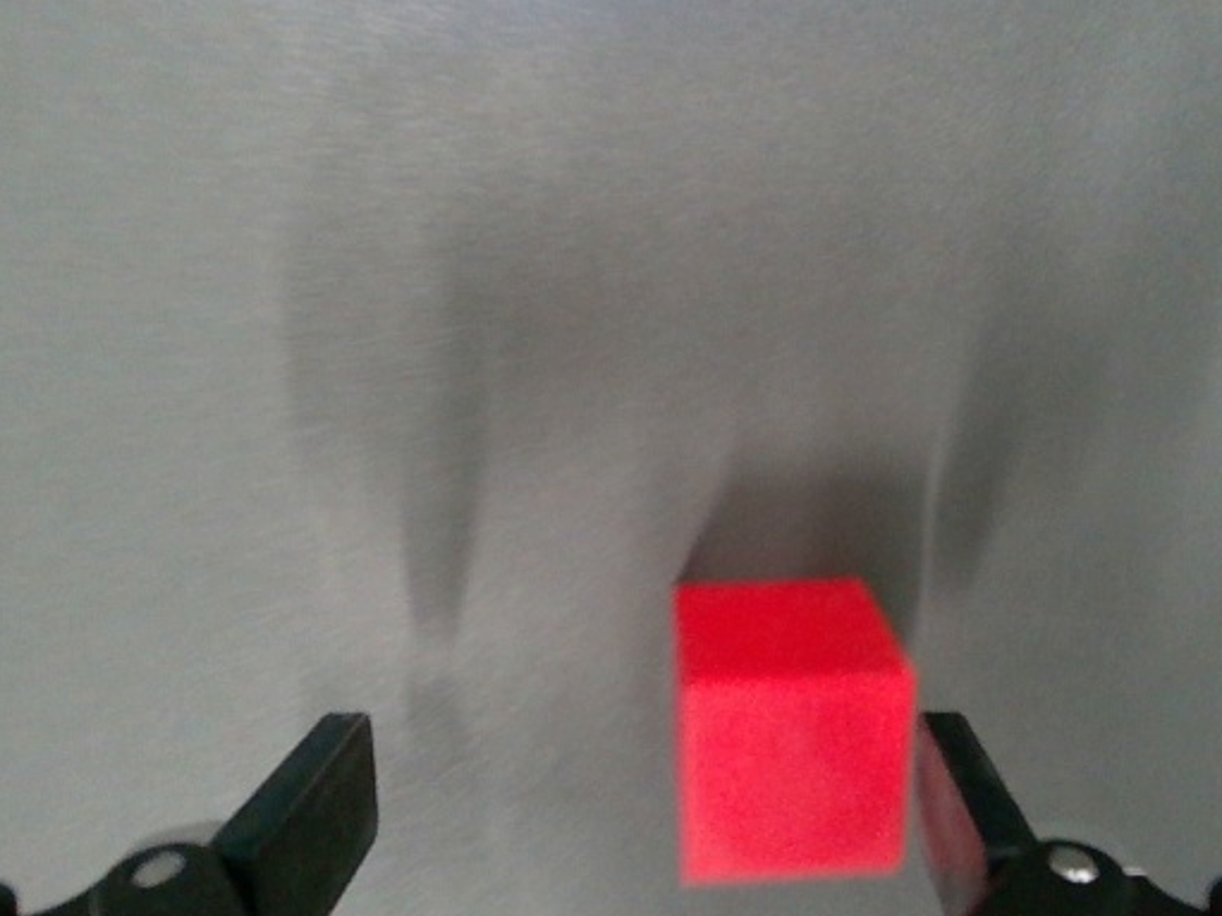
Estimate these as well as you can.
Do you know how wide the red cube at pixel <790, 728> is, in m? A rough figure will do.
About 0.03 m

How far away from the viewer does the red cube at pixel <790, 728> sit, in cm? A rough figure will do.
About 13 cm

